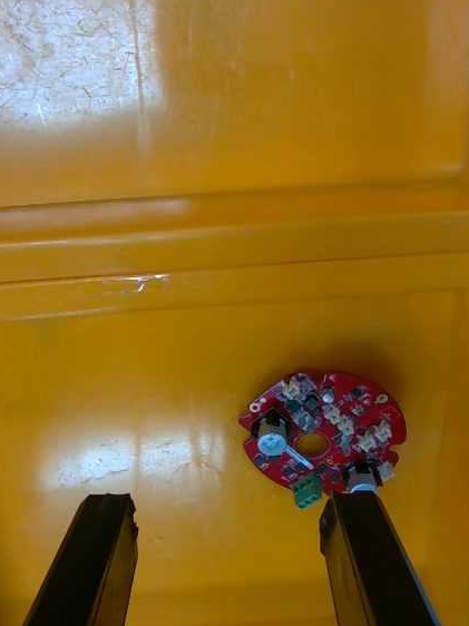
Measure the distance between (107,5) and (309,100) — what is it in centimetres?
9.6

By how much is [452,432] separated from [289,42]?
22.7cm

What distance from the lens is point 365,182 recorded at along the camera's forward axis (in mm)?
210

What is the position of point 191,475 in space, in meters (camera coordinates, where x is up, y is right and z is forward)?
(-0.099, -0.027, 0.271)

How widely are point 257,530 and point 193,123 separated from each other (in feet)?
0.819

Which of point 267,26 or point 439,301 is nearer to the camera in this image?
point 267,26

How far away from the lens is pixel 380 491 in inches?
11.07

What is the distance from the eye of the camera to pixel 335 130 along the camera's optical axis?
0.202 metres

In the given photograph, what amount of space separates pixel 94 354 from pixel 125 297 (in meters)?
0.089

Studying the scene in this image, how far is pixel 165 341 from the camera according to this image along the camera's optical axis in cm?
23.7

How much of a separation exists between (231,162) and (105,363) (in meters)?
0.126

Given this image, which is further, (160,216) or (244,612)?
(244,612)

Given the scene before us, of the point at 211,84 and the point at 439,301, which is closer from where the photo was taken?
the point at 211,84

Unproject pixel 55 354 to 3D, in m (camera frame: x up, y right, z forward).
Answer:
(-0.023, -0.097, 0.238)

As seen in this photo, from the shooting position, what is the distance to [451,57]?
19.3cm

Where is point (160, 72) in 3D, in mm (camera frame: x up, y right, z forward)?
(107, -33, 191)

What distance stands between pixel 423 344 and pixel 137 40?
0.687 ft

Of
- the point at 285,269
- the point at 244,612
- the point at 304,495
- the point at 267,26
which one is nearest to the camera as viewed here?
the point at 285,269

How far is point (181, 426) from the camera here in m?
0.257

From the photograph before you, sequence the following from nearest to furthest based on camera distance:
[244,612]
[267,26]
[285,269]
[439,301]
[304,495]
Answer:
1. [285,269]
2. [267,26]
3. [439,301]
4. [304,495]
5. [244,612]

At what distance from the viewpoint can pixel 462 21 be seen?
0.188m

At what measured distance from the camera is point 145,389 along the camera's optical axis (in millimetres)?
247

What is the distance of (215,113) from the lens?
0.649ft
